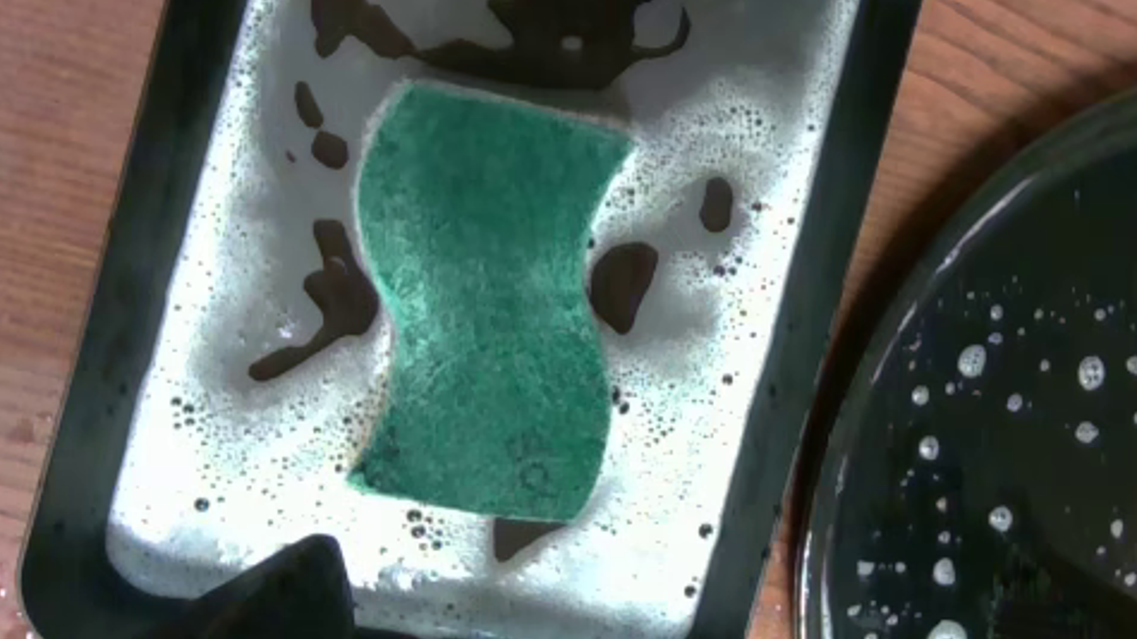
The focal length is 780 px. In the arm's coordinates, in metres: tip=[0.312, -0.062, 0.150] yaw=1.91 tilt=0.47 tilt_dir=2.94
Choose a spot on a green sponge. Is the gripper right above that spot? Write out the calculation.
Green sponge: pixel (489, 305)
Where the gripper would land: (553, 395)
Gap right in the picture: about -0.017 m
Gap up in the picture: about 0.026 m
Picture right, in the arm's axes = (cos(yaw), sin(yaw)) = (cos(1.91), sin(1.91)) = (-0.333, 0.943)
Picture up, in the arm's axes = (-sin(yaw), cos(yaw)) = (-0.943, -0.333)
Move = gap right * picture right + gap up * picture up = -0.017 * (-0.333, 0.943) + 0.026 * (-0.943, -0.333) = (-0.019, -0.025) m
Target = tip + move = (0.312, -0.062) + (-0.019, -0.025) = (0.293, -0.087) m
Distance to move = sqrt((-0.019)^2 + (-0.025)^2) = 0.031 m
Lined up (within 0.02 m)? 0.031 >= 0.02, so no
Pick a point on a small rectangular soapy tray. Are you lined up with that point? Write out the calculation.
Small rectangular soapy tray: pixel (120, 475)
Where the gripper would land: (553, 395)
Gap right in the picture: about -0.116 m
Gap up in the picture: about -0.020 m
Picture right, in the arm's axes = (cos(yaw), sin(yaw)) = (cos(1.91), sin(1.91)) = (-0.333, 0.943)
Picture up, in the arm's axes = (-sin(yaw), cos(yaw)) = (-0.943, -0.333)
Move = gap right * picture right + gap up * picture up = -0.116 * (-0.333, 0.943) + (-0.020) * (-0.943, -0.333) = (0.057, -0.103) m
Target = tip + move = (0.312, -0.062) + (0.057, -0.103) = (0.369, -0.165) m
Distance to move = sqrt(0.057^2 + (-0.103)^2) = 0.118 m
Lined up (within 0.02 m)? 0.118 >= 0.02, so no
